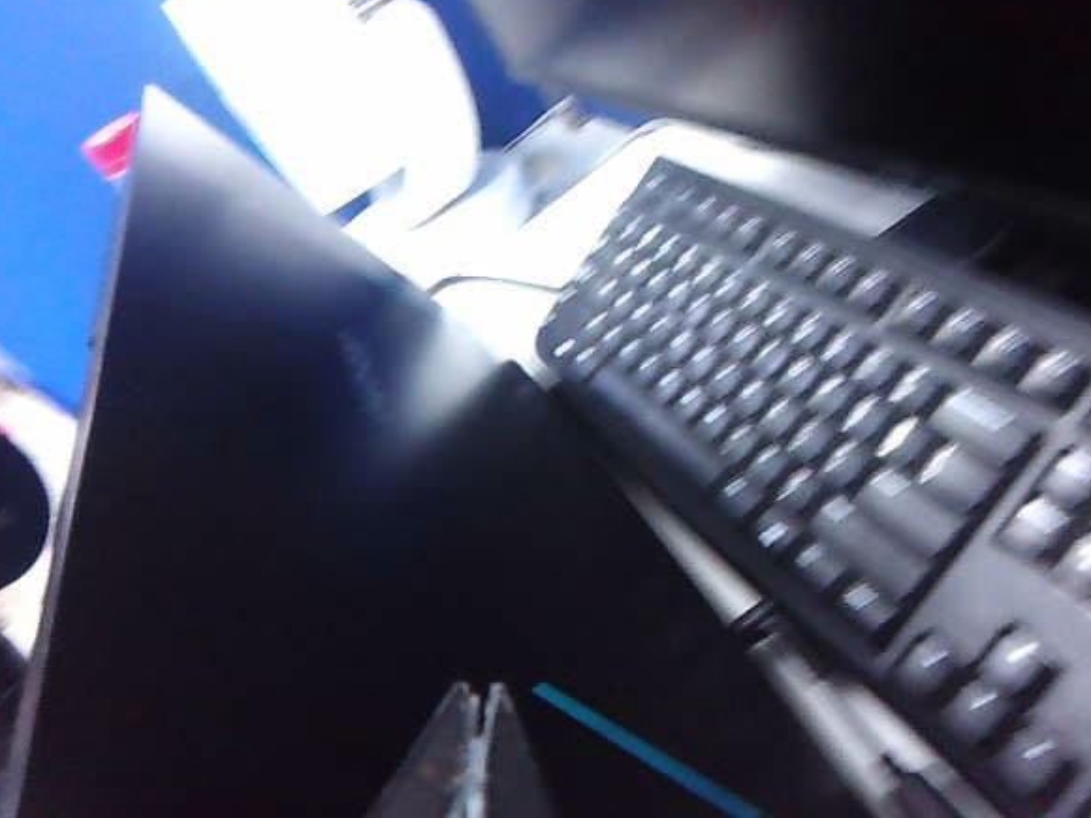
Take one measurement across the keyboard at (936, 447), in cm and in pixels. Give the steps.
Physical span ≈ 14.5 cm
Edge pixels: (787, 615), (1063, 306)
Span in the image = √((1063 − 787)² + (615 − 306)²) = 414 px
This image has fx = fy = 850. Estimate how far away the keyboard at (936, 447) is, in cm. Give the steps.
Depth = focal length × physical span ÷ span in the image = 850 × 14.5 ÷ 414 = 29.8 cm
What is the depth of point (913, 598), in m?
0.289
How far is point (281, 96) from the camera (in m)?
0.611
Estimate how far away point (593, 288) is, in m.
0.493
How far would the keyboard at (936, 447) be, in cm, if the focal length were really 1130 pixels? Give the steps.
Depth = focal length × physical span ÷ span in the image = 1130 × 14.5 ÷ 414 = 39.6 cm
